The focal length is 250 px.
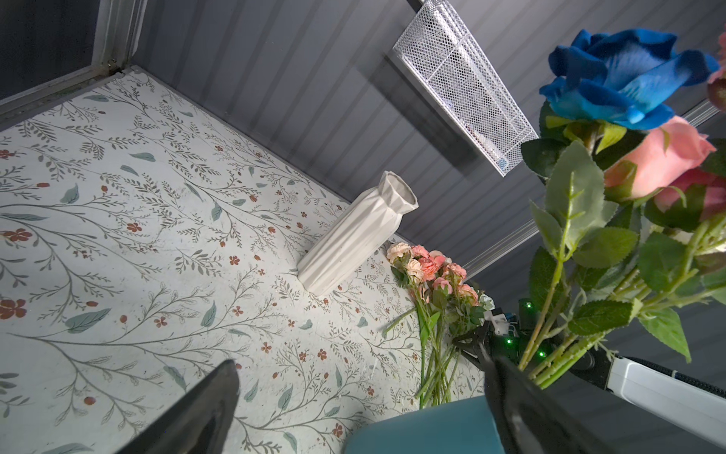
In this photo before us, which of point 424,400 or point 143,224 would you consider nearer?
point 143,224

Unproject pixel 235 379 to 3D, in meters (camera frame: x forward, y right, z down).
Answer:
(0.094, -0.047, 0.053)

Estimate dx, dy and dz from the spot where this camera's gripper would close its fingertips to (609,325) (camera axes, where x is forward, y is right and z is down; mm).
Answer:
(88, 177, 15)

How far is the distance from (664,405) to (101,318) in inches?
28.14

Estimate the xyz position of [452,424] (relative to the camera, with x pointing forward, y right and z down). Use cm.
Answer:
(25.5, 9.0, 18.4)

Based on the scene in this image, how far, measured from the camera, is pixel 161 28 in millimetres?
510

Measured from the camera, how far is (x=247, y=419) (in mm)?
294

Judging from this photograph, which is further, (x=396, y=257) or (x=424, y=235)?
(x=424, y=235)

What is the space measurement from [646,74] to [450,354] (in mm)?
632

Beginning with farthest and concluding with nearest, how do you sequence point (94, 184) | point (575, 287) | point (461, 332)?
point (461, 332) → point (94, 184) → point (575, 287)

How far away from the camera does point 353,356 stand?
44.7 cm

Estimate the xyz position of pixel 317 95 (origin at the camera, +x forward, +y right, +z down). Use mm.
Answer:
(613, -111, -296)

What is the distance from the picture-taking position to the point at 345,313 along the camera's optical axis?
49.5 cm

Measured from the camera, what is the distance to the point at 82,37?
440 mm

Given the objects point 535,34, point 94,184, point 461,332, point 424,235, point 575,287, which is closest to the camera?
point 575,287

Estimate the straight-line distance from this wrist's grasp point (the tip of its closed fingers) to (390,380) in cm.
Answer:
43.6

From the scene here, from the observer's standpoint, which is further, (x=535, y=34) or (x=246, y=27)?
(x=535, y=34)

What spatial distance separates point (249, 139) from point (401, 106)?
0.385m

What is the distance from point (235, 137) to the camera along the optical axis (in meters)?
0.588

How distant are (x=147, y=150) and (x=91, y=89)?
13.2 cm

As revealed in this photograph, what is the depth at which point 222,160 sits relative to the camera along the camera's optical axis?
0.515 meters

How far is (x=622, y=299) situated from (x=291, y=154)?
27.03 inches

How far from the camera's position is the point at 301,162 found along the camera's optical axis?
0.720 metres

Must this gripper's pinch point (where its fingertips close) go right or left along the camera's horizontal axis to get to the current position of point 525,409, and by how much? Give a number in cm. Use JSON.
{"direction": "right", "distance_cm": 4.8}

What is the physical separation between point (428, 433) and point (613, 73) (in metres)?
0.317

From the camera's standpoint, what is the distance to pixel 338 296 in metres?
0.509

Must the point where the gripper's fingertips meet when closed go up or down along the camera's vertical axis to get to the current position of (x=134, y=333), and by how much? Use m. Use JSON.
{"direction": "down", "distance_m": 0.055}
